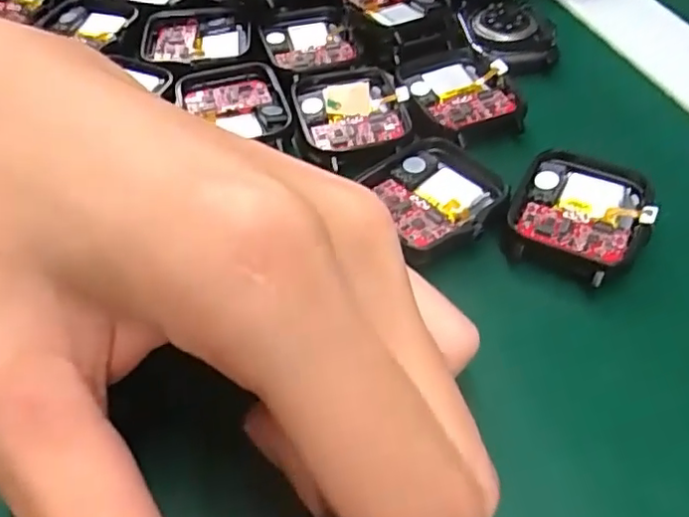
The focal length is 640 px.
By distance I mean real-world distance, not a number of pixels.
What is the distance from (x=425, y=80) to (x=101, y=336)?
6.31 inches

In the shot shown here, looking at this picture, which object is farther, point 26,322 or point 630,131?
point 630,131

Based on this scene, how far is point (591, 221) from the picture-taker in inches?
7.37

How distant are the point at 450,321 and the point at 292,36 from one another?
6.09 inches

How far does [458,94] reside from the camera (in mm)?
229

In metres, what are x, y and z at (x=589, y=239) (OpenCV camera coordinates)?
(0.070, -0.006, 0.183)

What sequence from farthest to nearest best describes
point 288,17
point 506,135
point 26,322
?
point 288,17 → point 506,135 → point 26,322

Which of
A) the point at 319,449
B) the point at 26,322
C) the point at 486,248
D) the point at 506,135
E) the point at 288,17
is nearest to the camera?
the point at 319,449

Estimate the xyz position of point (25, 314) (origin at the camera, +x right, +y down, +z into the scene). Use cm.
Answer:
(-5.4, 0.9, 10.7)

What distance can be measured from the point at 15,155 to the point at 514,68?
0.184 metres

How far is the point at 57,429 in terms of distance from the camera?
0.104 m

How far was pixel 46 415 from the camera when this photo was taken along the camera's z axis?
0.340 feet

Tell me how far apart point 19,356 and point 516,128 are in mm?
171

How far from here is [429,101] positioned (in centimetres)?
22.5

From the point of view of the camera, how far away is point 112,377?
11.8cm

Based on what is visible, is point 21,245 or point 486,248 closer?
point 21,245

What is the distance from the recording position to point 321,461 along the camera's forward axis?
0.088 meters

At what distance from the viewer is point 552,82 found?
0.247 metres

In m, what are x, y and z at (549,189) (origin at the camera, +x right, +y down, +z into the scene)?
(0.063, -0.021, 0.196)

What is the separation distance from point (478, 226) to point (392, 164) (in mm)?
36

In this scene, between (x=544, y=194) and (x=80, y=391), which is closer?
(x=80, y=391)

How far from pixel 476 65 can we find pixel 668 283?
10.6 centimetres

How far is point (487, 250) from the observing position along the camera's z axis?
18.4cm
